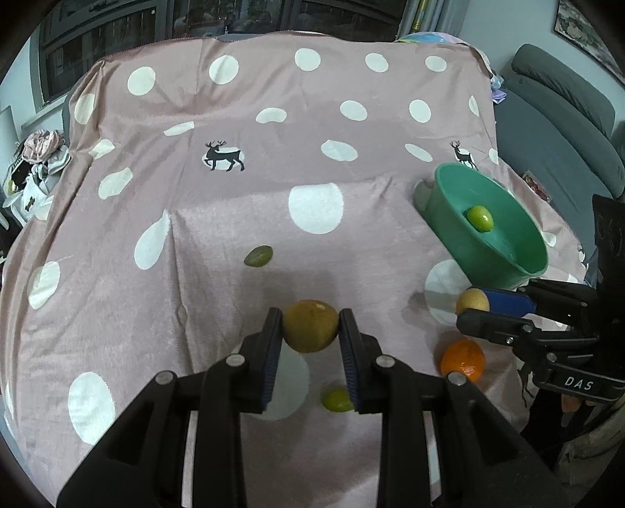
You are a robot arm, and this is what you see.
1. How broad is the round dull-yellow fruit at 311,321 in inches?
1.0 inches
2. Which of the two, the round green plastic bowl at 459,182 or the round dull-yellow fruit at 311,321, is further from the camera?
the round green plastic bowl
